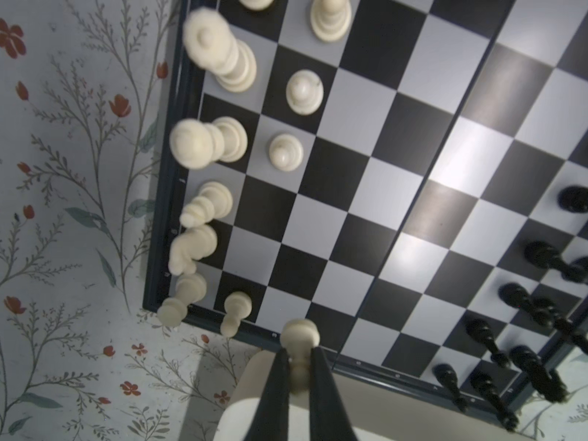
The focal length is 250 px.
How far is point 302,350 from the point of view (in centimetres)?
9.3

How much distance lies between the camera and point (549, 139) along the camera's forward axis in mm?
108

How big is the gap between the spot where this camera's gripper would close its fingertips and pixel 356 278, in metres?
0.059

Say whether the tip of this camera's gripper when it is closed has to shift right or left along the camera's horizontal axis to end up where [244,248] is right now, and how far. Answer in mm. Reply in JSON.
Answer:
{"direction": "left", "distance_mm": 28}

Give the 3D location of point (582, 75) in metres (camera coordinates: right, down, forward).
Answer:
(0.119, -0.056, 0.100)

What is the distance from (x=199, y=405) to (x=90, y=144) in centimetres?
20.4

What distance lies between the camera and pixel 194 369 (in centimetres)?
19.9

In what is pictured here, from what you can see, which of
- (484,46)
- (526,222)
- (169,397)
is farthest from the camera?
(169,397)

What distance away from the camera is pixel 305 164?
0.120m

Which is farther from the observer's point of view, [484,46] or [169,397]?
[169,397]

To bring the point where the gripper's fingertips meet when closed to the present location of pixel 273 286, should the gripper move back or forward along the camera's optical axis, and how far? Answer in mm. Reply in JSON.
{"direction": "forward", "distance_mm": 50}

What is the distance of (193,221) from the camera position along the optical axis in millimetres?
100

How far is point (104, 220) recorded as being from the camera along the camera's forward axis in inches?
6.38

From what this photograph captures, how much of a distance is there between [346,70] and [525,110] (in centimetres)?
7.9

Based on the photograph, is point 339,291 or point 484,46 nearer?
point 484,46

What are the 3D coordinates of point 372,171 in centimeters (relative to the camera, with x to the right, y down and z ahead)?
(3.8, -2.2, 11.9)

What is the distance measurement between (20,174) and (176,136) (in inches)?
6.03

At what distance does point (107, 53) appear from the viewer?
13.1 cm

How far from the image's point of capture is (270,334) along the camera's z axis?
6.13 inches

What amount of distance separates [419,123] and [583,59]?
66mm

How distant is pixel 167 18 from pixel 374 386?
0.751 feet

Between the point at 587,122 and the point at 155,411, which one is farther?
the point at 155,411

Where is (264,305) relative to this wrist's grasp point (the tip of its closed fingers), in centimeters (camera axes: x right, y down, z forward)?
(-1.8, -0.4, 5.5)

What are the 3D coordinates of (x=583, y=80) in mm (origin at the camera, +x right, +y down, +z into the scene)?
(120, -54, 100)

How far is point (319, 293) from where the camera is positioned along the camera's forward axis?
143 millimetres

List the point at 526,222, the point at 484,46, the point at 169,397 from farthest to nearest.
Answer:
the point at 169,397
the point at 526,222
the point at 484,46

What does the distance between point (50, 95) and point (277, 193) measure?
13.7 cm
